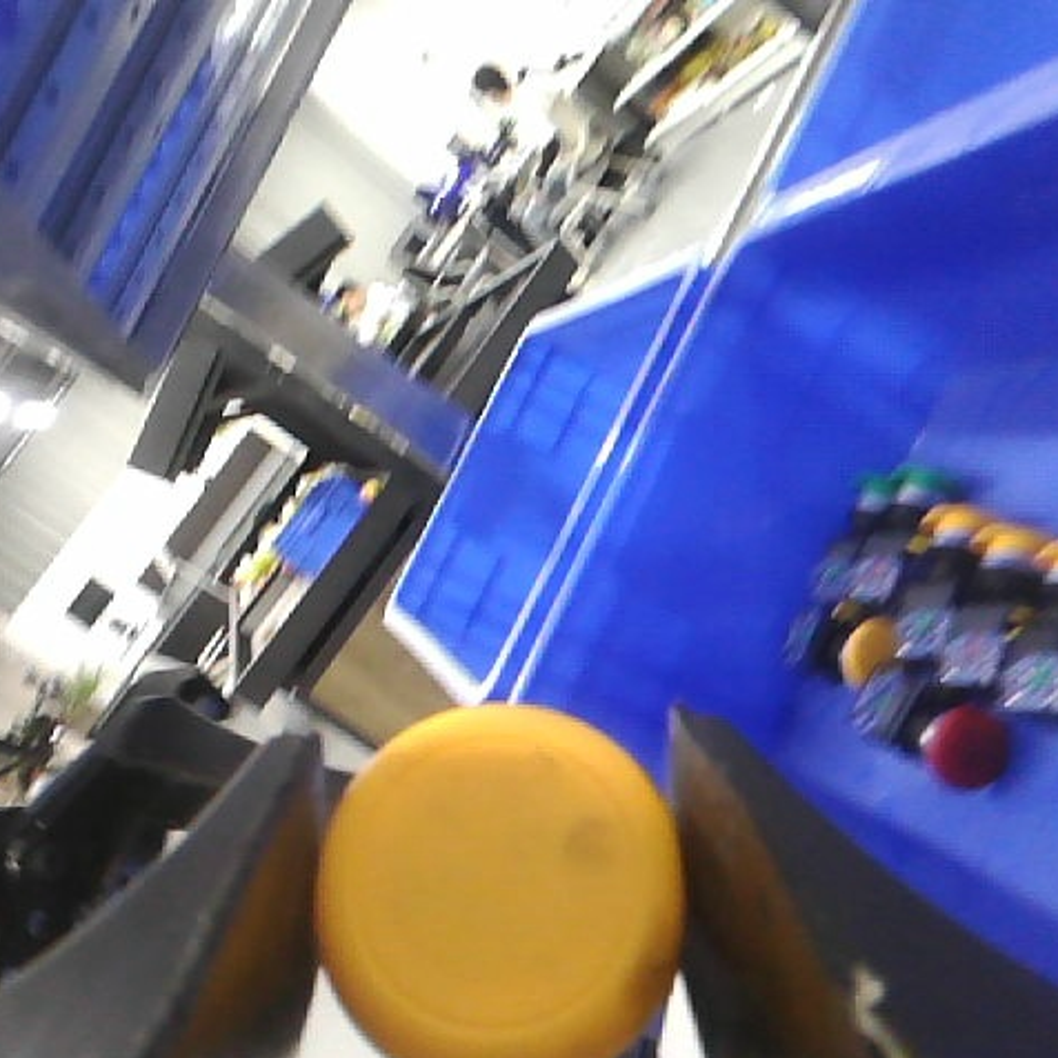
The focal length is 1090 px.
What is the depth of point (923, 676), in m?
0.53
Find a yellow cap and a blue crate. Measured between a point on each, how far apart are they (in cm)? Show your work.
Yellow cap: pixel (498, 905), depth ≈ 10.4 cm
Blue crate: pixel (963, 301), depth ≈ 57.0 cm
Difference across the image ≈ 28.9 cm
Depth difference = 57.0 - 10.4 = 46.6 cm
Straight-line distance = √(difference across the image² + depth difference²) = √(28.9² + 46.6²) = 54.8 cm
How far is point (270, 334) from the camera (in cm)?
106.0
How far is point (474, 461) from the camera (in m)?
1.07
